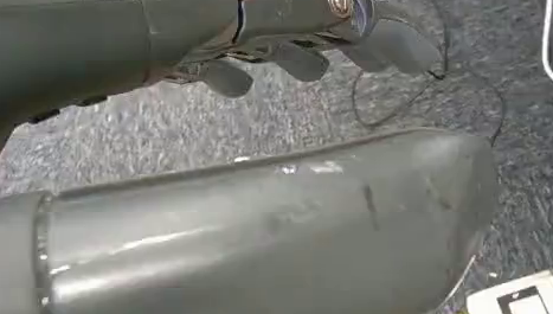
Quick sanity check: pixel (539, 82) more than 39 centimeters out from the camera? yes
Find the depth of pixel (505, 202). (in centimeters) 55.5 centimeters
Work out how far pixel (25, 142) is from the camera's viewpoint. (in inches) 32.3 inches
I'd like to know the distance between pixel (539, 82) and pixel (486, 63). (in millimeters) 69 millimeters
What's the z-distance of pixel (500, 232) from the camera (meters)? 0.544 meters
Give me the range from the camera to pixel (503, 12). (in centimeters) 65.9 centimeters
